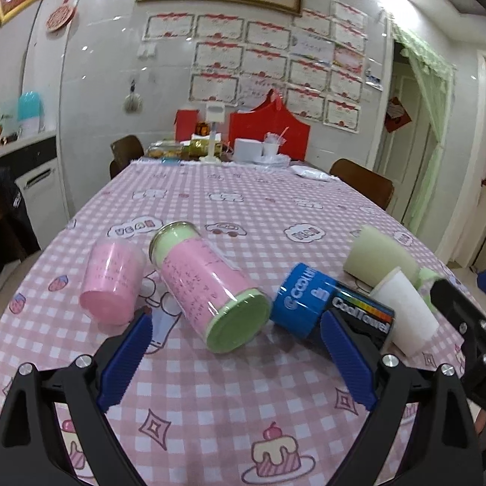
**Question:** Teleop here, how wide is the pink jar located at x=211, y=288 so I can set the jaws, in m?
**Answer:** 0.055

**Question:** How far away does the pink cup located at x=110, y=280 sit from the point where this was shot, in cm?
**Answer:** 17.7

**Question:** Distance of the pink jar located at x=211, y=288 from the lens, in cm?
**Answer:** 17.4

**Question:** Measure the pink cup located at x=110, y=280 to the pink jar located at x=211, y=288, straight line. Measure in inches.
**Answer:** 3.5

